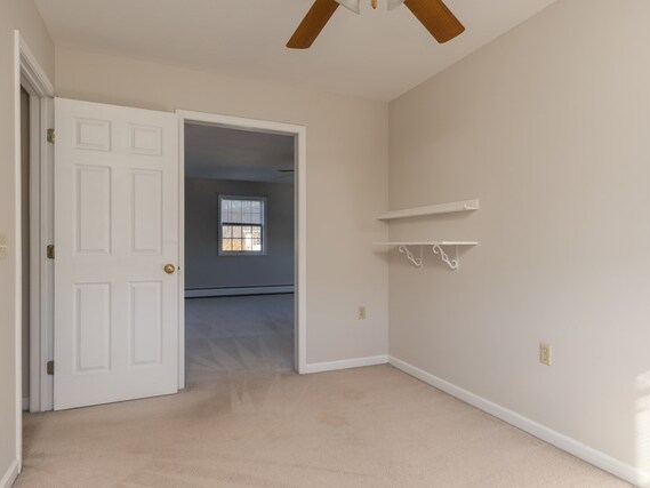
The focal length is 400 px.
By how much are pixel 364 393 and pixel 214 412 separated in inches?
41.9

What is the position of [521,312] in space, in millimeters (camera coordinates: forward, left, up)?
(2401, -1177, -410)

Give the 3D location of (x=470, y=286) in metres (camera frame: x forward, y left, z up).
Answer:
(2.78, -1.01, -0.29)

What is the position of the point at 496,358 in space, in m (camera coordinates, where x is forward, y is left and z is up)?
(2.58, -1.10, -0.73)

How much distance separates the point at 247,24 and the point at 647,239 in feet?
7.98

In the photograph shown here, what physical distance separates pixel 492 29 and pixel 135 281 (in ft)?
9.42

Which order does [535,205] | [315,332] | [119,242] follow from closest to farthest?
[535,205], [119,242], [315,332]

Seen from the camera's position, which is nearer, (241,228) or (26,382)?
(26,382)

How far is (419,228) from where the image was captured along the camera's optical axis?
3.30m

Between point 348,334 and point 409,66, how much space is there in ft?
7.42

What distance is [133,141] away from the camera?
9.20ft

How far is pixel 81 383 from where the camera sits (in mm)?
2689

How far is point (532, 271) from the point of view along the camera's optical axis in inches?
91.6

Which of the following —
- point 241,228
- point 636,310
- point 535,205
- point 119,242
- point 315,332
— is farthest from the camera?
point 241,228

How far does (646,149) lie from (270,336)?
3.97 metres

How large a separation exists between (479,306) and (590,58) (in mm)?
1552

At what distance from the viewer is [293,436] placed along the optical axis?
2.28 m

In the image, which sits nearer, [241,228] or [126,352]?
[126,352]

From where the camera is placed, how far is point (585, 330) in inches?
80.7

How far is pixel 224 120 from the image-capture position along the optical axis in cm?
318

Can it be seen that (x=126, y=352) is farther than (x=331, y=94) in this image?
No

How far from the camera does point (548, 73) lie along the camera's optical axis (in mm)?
2241

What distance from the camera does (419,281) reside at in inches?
131
